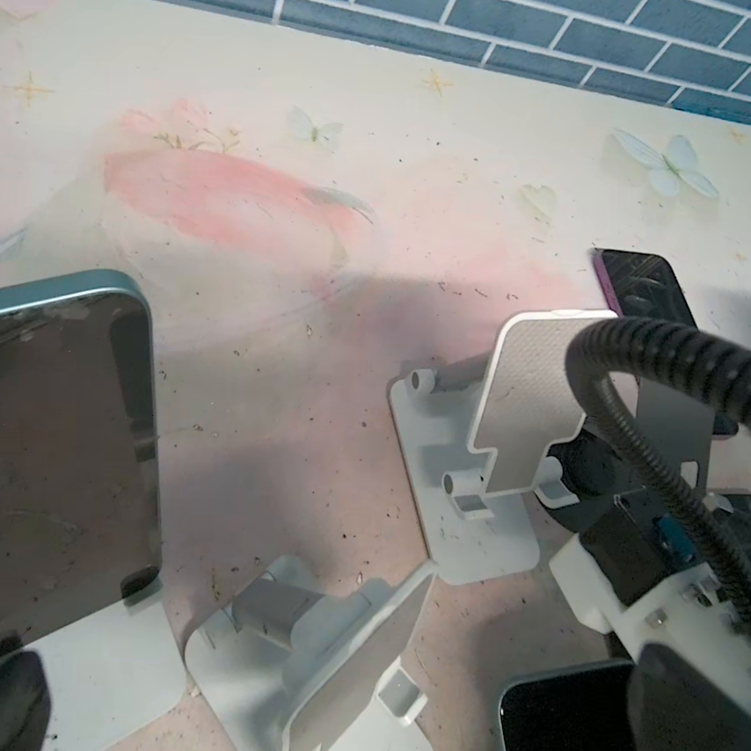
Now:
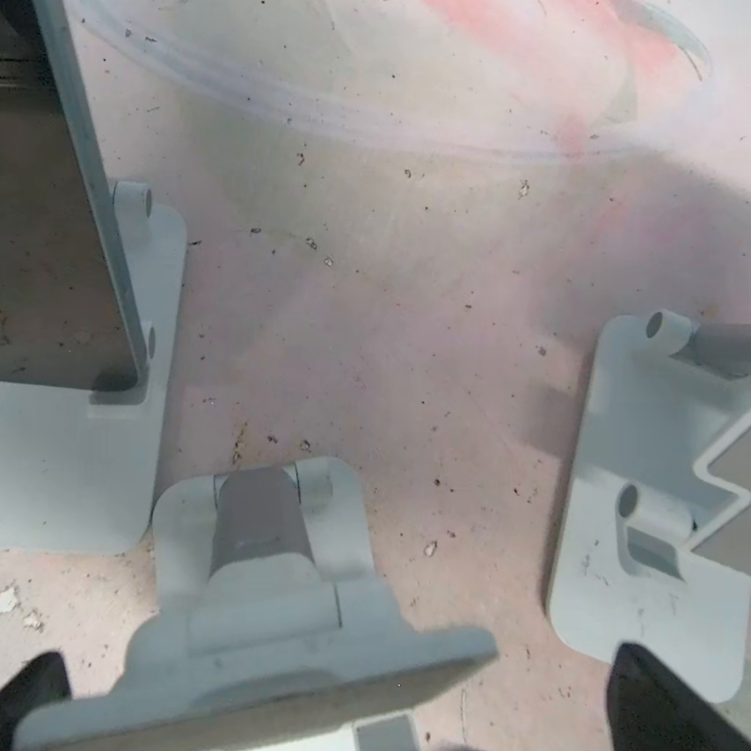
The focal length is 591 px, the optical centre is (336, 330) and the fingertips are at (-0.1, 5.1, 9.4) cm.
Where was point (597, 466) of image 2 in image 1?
[423, 475]
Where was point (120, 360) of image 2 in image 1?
[148, 563]
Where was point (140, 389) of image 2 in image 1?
[158, 578]
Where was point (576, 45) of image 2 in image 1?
[297, 229]
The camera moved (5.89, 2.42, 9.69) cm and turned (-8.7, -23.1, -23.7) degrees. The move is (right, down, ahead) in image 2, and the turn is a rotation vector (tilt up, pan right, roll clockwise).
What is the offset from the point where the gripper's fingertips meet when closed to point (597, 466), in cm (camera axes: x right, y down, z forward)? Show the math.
Same point in image 1: (423, 475)
Lens distortion: small, but non-square pixels can throw off triangulation
Depth ≈ 20.4 cm
Right of the camera ≈ 9.1 cm
Down from the camera ≈ 4.4 cm
Offset = (right, down, depth) - fingertips = (9.1, 4.4, 20.4) - (-0.1, 5.1, 9.4) = (9.2, -0.7, 11.0) cm
If I closed now, would that point be between the fingertips? no
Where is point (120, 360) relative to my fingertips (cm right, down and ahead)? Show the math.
Same point in image 1: (148, 563)
Lens distortion: small
Without the rotation = (148, 563) rotated by (8.7, 23.1, 23.7) degrees = (337, 416)
Shift in x = 337 - 120 = 217 px
Pixels from centre = 337 - 336 = 1 px
Depth = (focal length × move right - pixels from centre × move ahead) / shift = (591 × 5.89 - 1 × 9.69) / 217 = (3480.99 - 9.69) / 217 = 3471.3 / 217 = 16.0 cm
Right of the camera = (x - centre x) × depth / focal length = (120 - 336) × 16.0 / 591 = -5.8 cm
Down from the camera = (y - centre y) × depth / focal length = (360 - 330) × 16.0 / 591 = 0.8 cm
Offset = (right, down, depth) - fingertips = (-5.8, 0.8, 16.0) - (-0.1, 5.1, 9.4) = (-5.7, -4.3, 6.6) cm
If I closed now, would that point be between the fingertips? no
